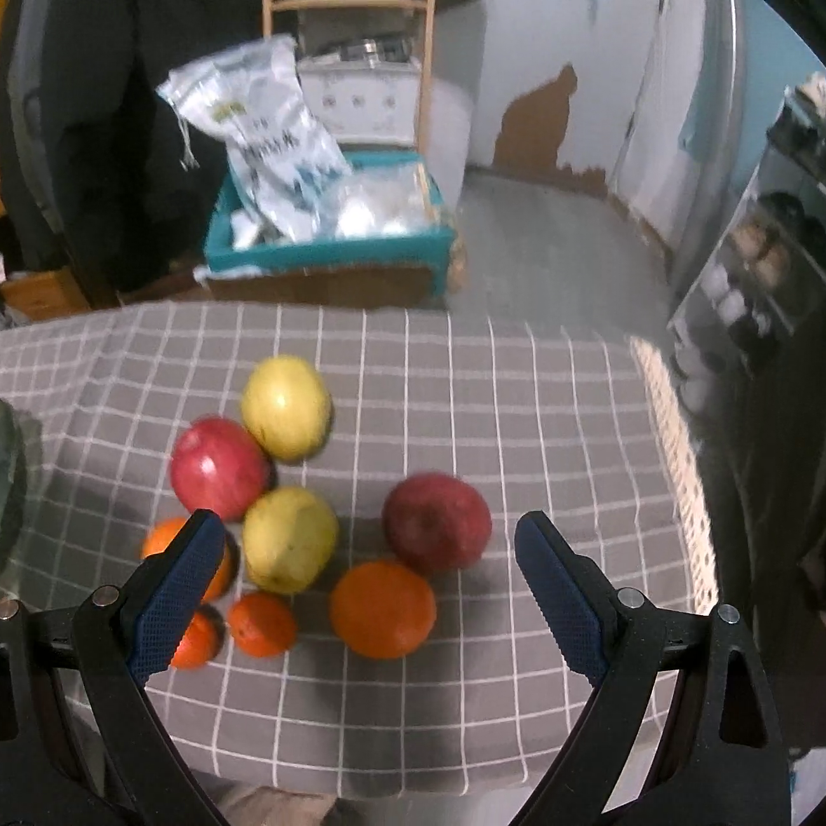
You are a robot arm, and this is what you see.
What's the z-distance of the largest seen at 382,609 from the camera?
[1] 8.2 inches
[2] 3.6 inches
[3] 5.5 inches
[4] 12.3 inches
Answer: 1
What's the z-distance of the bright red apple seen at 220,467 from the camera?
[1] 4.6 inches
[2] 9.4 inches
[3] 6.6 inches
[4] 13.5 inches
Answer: 2
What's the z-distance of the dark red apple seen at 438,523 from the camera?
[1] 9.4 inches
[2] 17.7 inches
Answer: 1
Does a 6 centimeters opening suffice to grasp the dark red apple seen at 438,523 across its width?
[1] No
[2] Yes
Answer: 1
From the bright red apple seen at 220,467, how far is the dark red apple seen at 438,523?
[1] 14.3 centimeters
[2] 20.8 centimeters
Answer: 1
